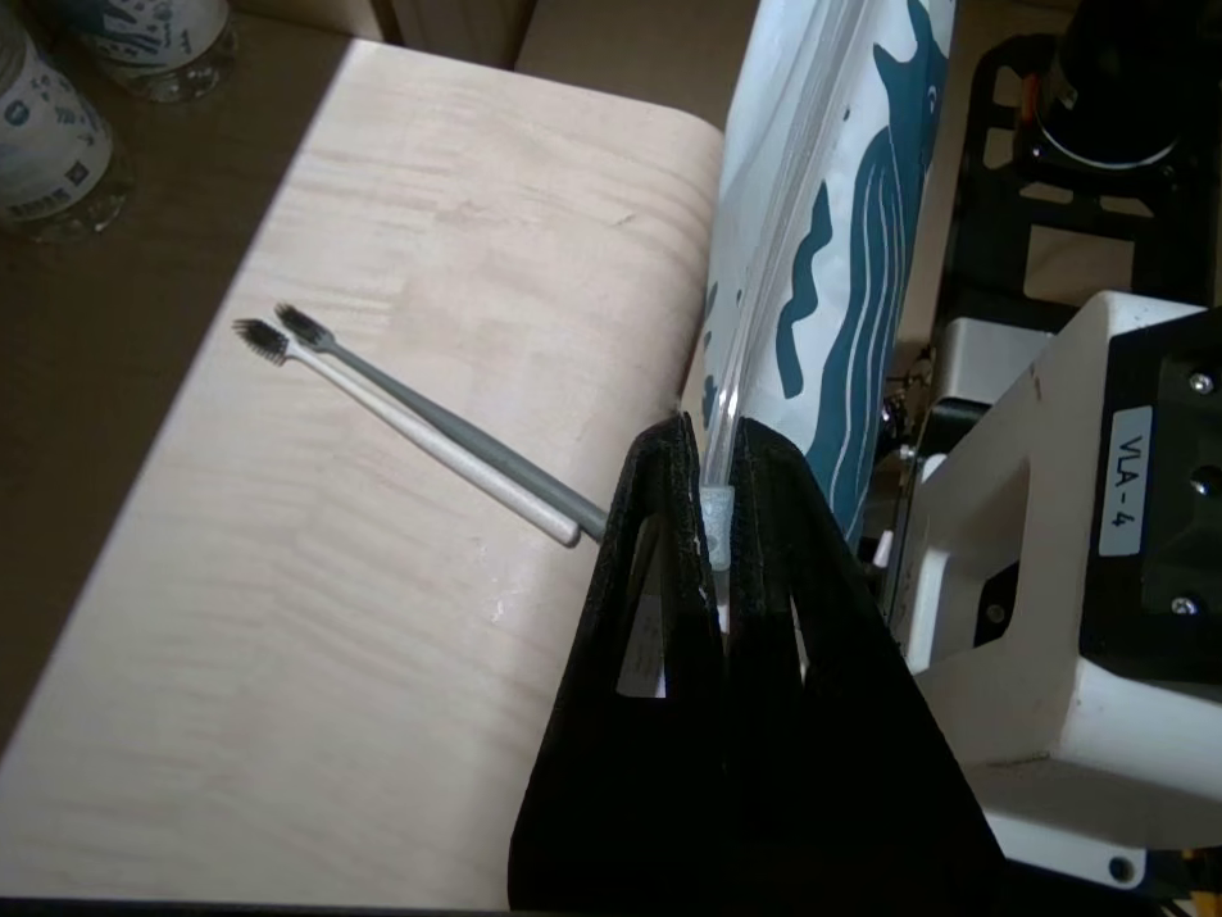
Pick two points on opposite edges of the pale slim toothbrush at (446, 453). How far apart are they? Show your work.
Physical size ≈ 17.7 cm
Edges: (236, 321), (577, 536)
Size in pixels = sqrt((577 - 236)^2 + (536 - 321)^2) = 403 px
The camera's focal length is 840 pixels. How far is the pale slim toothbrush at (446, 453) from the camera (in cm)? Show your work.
Distance = focal length * physical size / size in pixels = 840 * 17.7 / 403 = 36.9 cm
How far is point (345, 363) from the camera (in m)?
0.370
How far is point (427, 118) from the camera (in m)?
0.413
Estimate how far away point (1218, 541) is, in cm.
19.4
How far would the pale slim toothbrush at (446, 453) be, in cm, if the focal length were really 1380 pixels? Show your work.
Distance = focal length * physical size / size in pixels = 1380 * 17.7 / 403 = 60.6 cm
